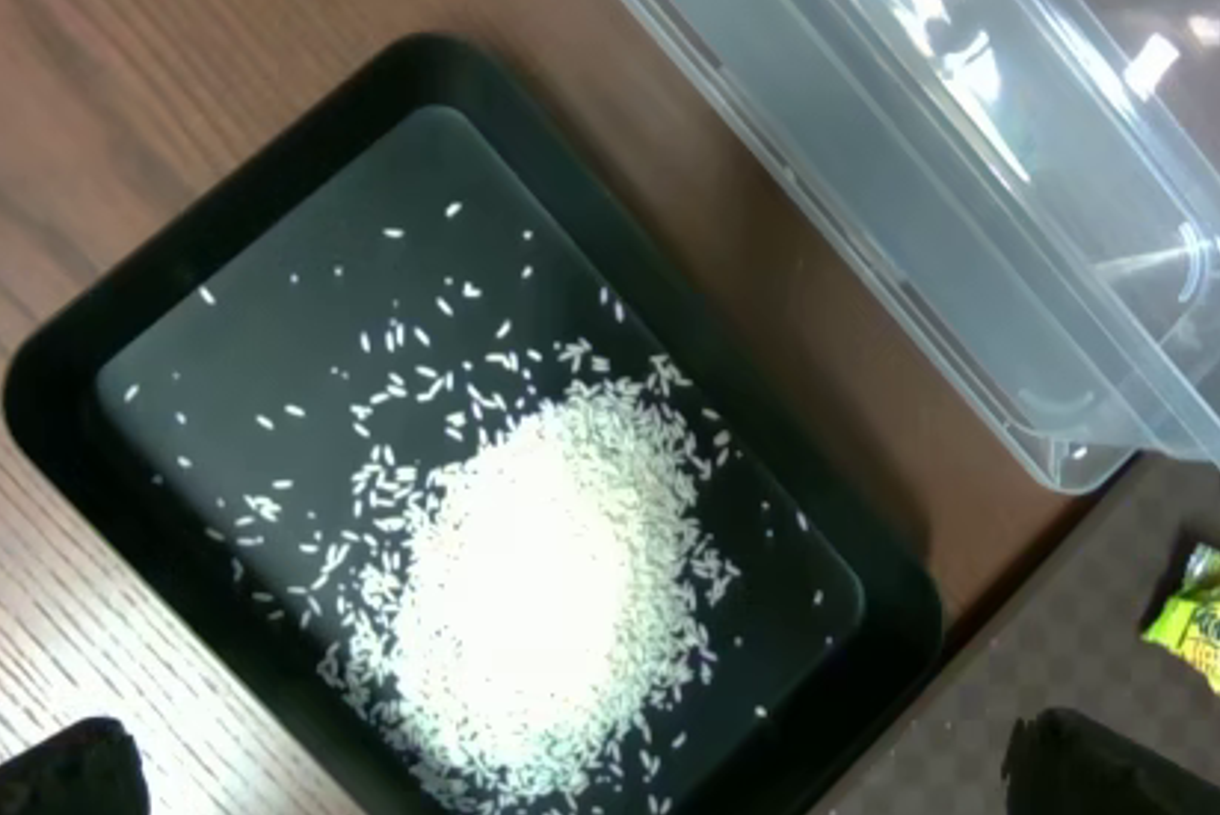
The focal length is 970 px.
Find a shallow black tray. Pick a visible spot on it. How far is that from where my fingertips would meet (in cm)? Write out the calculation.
Where the fingertips would meet: pixel (558, 767), depth ≈ 9.5 cm
Shallow black tray: pixel (217, 324), depth ≈ 32.6 cm
Ahead = object depth - fingertip depth = 32.6 - 9.5 = 23.1 cm
Right of the fingertips ≈ -11.8 cm
Down from the fingertips ≈ -6.8 cm
Straight-line distance = √(ahead² + right² + down²) = √(23.1² + (-11.8)² + (-6.8)²) = 26.8 cm
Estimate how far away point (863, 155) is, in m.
0.322
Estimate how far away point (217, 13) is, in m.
0.331
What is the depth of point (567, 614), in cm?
34.2
